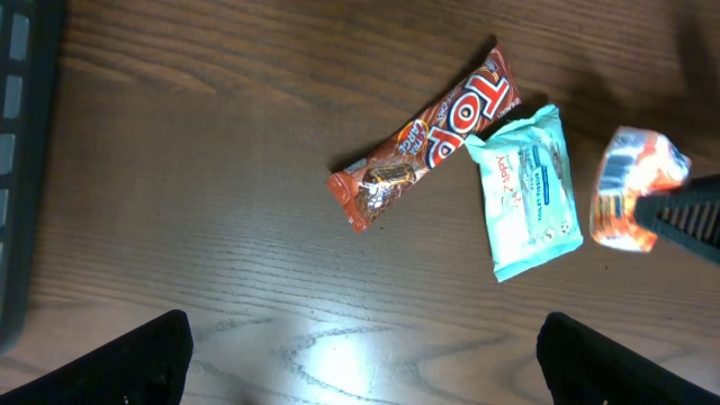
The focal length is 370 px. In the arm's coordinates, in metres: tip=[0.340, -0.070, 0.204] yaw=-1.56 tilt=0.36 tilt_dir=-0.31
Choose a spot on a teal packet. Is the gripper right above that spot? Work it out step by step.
Teal packet: pixel (521, 158)
Spot straight below the gripper: (331, 214)
Error right in the picture ~ 0.144 m
Error up in the picture ~ 0.047 m
Picture right, in the arm's axes = (cos(yaw), sin(yaw)) = (cos(-1.56), sin(-1.56)) = (0.011, -1.000)
Picture up, in the arm's axes = (-sin(yaw), cos(yaw)) = (1.000, 0.011)
Move = error right * picture right + error up * picture up = 0.144 * (0.011, -1.000) + 0.047 * (1.000, 0.011) = (0.049, -0.143) m
New position = tip + move = (0.340, -0.070) + (0.049, -0.143) = (0.389, -0.213) m
Length of the move = sqrt(0.049**2 + (-0.143)**2) = 0.151 m
Lined up (within 0.02 m)? 0.151 >= 0.02, so no
